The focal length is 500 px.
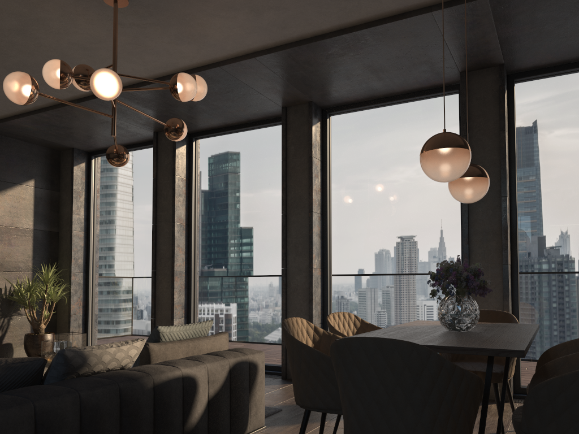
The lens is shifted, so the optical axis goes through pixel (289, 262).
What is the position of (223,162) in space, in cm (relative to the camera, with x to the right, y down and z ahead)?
(-83, -126, 629)

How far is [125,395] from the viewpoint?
2.26 metres

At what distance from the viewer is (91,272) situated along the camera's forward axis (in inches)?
290

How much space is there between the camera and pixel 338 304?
215 inches

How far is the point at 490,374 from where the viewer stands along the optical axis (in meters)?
2.14

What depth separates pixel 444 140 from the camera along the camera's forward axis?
91.3 inches

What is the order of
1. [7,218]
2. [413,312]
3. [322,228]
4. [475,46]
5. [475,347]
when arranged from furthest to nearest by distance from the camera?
[7,218], [322,228], [413,312], [475,46], [475,347]

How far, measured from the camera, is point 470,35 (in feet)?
13.0

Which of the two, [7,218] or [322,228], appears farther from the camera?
[7,218]

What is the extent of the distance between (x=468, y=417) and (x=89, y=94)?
5080mm

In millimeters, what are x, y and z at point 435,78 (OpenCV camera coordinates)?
(1403, -1773, 4811)

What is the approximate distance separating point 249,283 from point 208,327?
2714mm

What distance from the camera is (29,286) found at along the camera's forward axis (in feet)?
21.1

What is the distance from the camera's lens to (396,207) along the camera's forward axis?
17.1 feet

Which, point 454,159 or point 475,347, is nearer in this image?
point 475,347

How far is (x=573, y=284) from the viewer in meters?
4.41

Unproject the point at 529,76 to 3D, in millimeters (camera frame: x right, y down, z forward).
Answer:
(2217, -1720, 4611)

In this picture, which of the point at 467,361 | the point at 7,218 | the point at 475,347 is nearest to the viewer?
the point at 475,347

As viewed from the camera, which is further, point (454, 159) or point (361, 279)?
point (361, 279)

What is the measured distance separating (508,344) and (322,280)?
3.50 meters

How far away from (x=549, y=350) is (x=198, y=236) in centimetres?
450

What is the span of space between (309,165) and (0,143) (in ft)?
13.9

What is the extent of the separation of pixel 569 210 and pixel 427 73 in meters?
1.79
